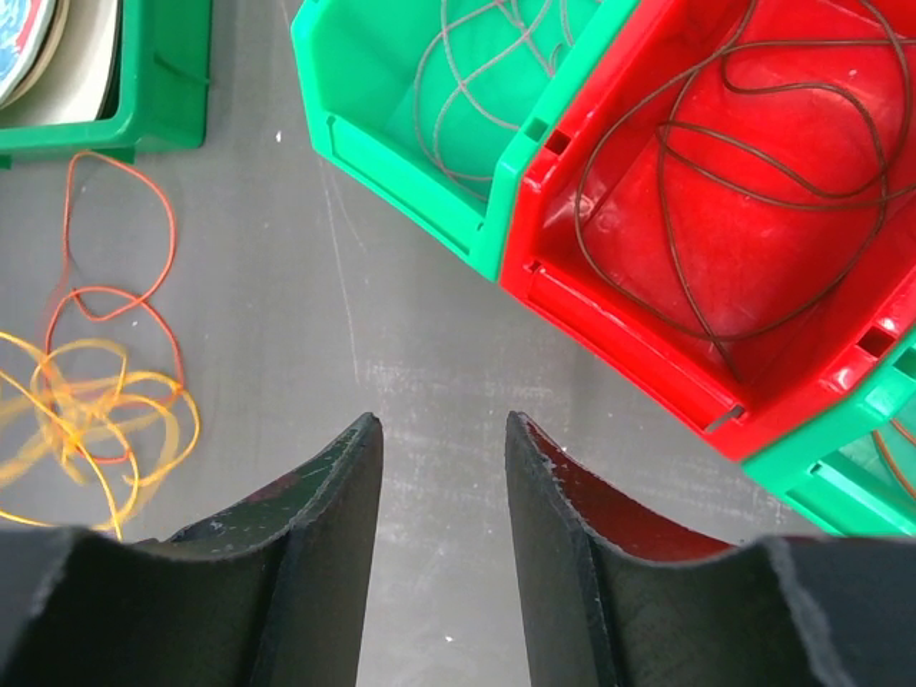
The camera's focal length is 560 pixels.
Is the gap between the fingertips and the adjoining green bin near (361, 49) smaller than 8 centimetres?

No

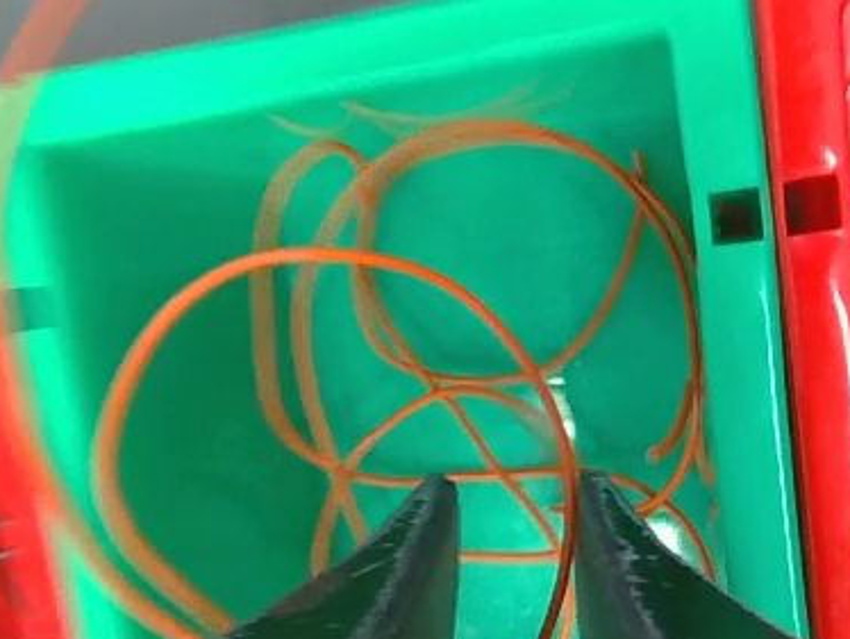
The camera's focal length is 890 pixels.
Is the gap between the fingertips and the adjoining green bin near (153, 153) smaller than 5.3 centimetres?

No

